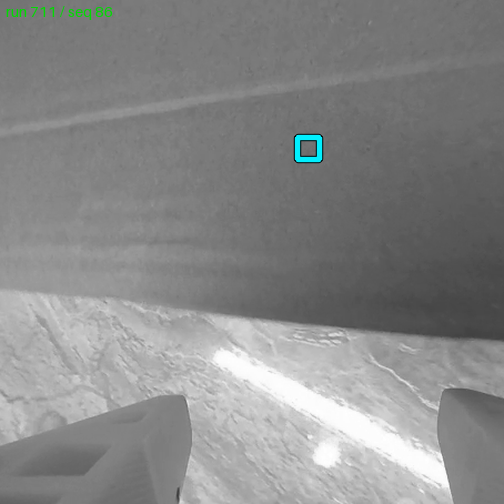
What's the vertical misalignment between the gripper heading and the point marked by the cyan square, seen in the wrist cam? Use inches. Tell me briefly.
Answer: Nudge it 1.3 inches up.
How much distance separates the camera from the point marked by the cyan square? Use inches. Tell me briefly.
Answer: Roughly 7.1 inches.
